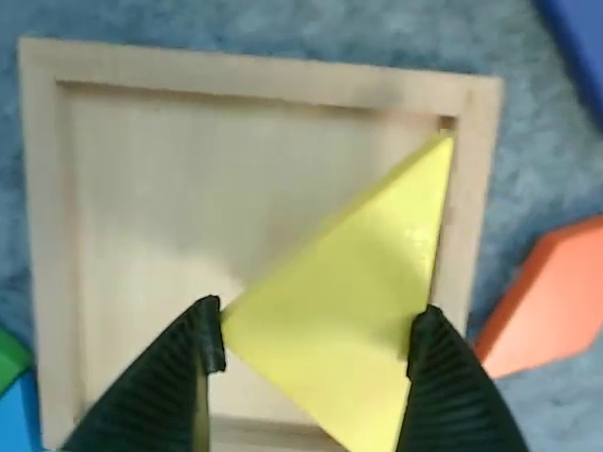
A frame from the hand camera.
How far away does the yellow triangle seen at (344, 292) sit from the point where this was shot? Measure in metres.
0.108 metres
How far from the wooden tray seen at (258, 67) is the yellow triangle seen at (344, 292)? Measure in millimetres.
60 millimetres
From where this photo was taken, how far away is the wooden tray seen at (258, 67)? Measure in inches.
4.9 inches
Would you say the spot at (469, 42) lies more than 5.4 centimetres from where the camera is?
yep
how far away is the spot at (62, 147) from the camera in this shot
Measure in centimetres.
13.4 centimetres
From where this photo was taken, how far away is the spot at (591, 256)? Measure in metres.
0.128 metres
